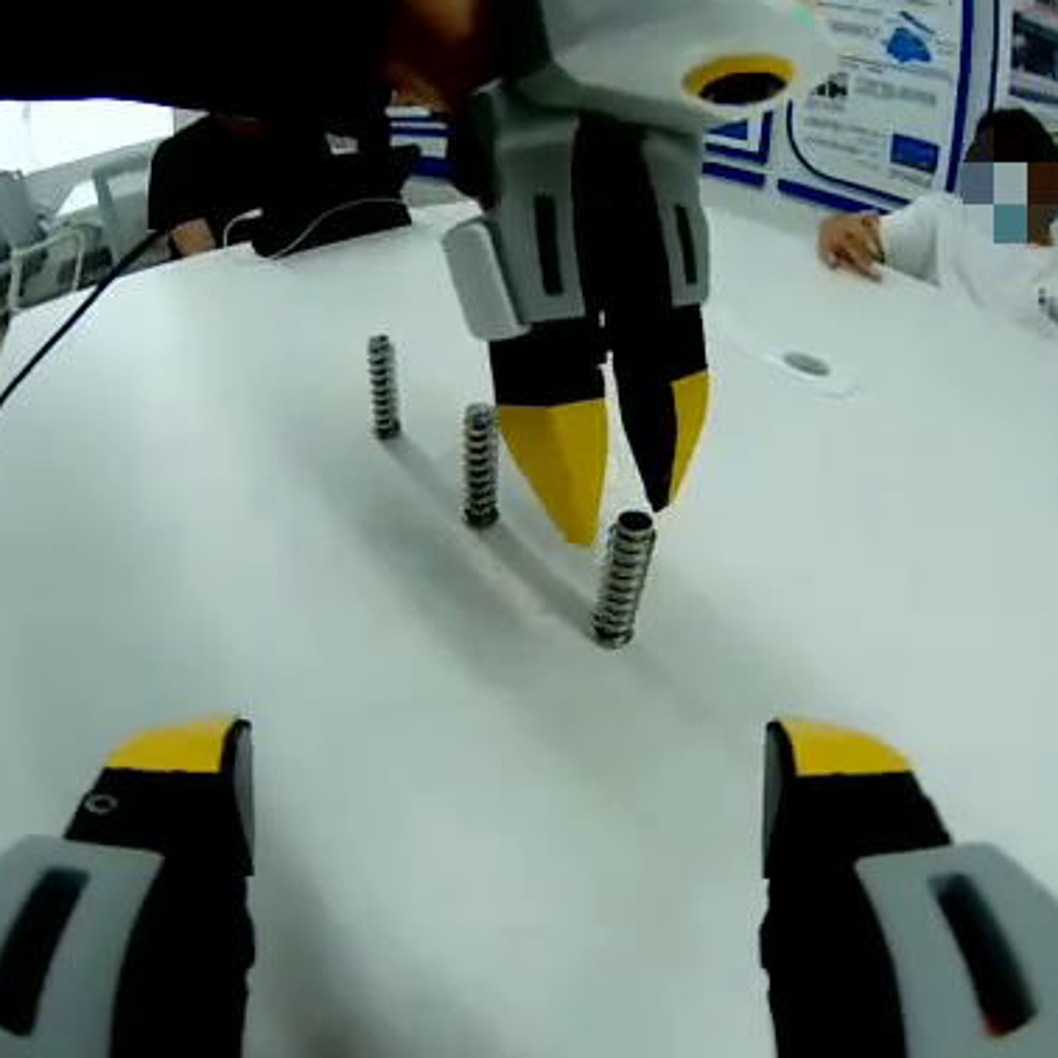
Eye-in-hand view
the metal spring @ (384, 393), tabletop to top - 52 millimeters
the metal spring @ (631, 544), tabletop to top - 56 millimeters
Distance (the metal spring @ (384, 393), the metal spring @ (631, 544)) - 178 millimeters
